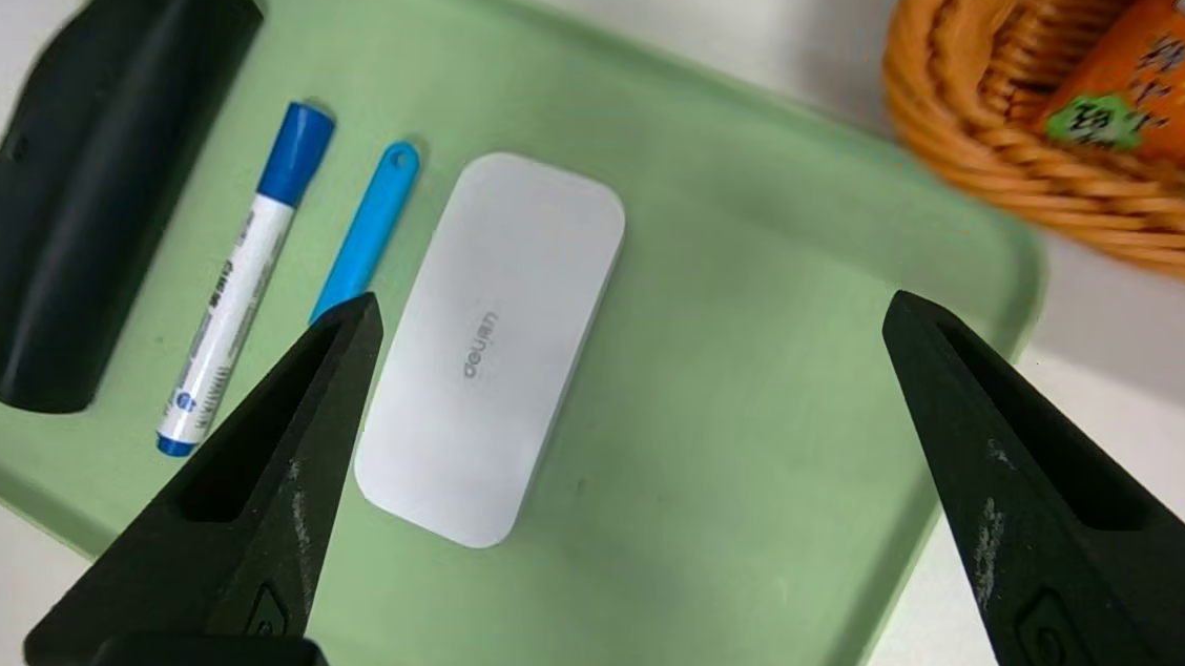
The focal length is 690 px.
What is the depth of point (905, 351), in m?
0.121
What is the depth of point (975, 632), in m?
0.230
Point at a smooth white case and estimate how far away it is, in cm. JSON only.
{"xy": [512, 277], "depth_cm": 22.6}
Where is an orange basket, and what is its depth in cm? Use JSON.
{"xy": [1050, 12], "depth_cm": 22.5}
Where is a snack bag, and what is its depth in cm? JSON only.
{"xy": [1147, 101], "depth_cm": 19.4}
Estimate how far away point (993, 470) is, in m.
0.092
